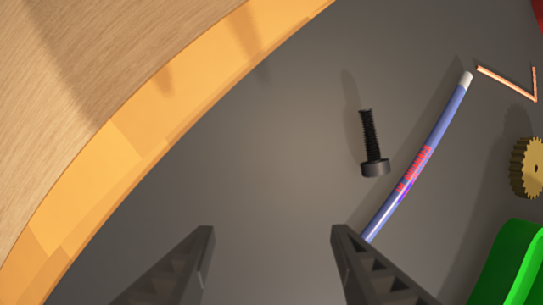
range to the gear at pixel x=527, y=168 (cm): 13.0
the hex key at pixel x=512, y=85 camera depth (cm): 14.0
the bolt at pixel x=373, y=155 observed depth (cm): 12.4
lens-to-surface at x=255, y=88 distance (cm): 13.0
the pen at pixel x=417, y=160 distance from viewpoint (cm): 13.1
